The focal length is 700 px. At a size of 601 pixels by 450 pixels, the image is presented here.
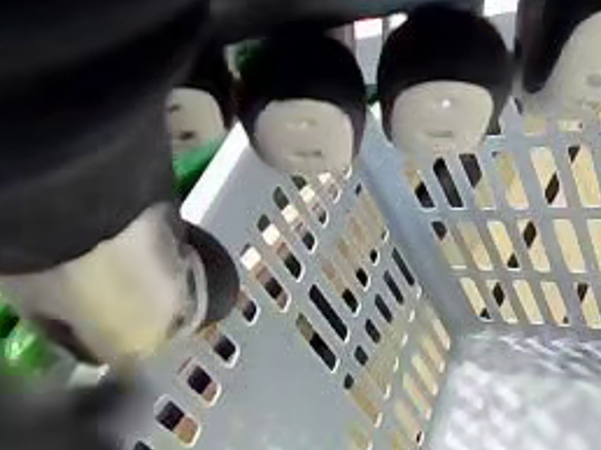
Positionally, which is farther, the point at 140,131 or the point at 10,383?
the point at 10,383

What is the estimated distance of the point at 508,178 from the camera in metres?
0.315

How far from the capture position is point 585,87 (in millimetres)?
89

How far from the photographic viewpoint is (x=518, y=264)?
14.40 inches

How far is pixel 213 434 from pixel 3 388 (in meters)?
0.083

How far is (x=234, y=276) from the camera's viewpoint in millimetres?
128

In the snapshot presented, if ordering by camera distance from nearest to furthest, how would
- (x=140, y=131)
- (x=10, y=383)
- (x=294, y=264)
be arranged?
(x=140, y=131)
(x=10, y=383)
(x=294, y=264)

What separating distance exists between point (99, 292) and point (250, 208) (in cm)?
16.4

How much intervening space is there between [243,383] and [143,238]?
17.6 cm

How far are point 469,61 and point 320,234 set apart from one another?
20.5 centimetres

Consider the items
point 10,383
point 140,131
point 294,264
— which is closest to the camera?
point 140,131

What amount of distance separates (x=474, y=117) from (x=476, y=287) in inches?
10.96

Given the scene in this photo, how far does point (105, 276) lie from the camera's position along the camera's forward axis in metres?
0.084

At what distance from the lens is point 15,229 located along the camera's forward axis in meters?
0.071

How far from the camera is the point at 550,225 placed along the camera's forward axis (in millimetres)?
304

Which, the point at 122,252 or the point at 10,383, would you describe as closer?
the point at 122,252

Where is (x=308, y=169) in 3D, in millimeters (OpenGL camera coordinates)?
(1, 9, -105)

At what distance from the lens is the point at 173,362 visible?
0.724ft

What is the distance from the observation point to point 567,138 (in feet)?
0.882

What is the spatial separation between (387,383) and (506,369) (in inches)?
2.93

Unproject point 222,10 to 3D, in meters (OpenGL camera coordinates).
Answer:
(-0.010, 0.027, -0.086)

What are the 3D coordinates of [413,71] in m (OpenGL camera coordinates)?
(0.015, 0.020, -0.089)
